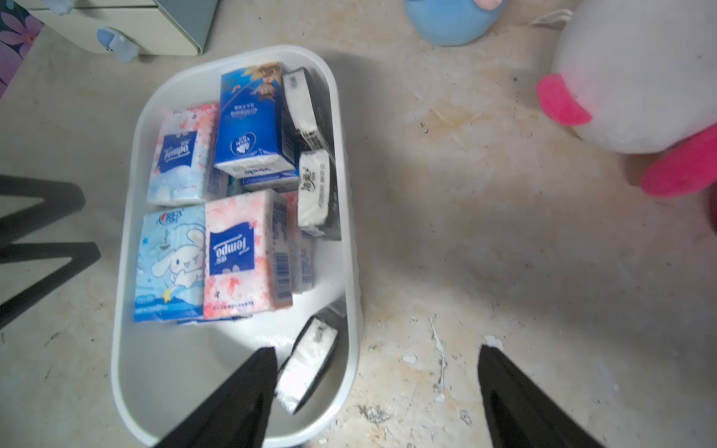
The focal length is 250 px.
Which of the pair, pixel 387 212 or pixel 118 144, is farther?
pixel 118 144

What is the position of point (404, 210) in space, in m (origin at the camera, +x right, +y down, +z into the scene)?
(0.032, -0.008, 0.213)

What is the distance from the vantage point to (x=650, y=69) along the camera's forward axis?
0.144 meters

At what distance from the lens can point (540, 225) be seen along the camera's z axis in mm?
193

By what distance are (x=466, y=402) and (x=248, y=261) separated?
177 millimetres

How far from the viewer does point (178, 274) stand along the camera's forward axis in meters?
0.167

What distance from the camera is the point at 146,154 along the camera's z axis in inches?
7.48

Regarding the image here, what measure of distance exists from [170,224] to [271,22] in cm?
23.2

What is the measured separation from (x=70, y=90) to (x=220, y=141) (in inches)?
12.17

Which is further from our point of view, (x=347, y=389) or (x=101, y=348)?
(x=101, y=348)

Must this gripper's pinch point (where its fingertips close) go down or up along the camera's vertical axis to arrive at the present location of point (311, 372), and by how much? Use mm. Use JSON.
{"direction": "down", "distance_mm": 28}

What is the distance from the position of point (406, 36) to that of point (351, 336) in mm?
255

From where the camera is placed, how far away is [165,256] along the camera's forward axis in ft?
0.561

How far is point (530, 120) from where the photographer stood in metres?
0.209

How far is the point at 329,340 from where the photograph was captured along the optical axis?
141mm

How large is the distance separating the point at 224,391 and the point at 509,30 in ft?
1.015

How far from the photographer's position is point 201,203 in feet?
0.595

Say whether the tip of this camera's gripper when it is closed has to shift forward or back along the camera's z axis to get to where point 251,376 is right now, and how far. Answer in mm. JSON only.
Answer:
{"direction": "back", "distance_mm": 18}

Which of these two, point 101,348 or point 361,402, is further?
point 101,348

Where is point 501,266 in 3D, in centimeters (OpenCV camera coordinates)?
(10.4, 3.4, 19.3)

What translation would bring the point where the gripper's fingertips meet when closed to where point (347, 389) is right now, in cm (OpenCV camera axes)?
(-1.1, 3.4, 3.8)

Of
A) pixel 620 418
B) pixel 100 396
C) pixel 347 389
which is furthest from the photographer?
pixel 100 396

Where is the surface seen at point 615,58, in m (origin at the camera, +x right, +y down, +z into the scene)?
(0.147, -0.089, 0.148)

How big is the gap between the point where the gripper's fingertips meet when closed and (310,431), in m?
0.073

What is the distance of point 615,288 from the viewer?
17.8 centimetres

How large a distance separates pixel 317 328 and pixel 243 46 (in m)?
0.293

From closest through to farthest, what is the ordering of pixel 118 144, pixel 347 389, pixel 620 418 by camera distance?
pixel 347 389 < pixel 620 418 < pixel 118 144
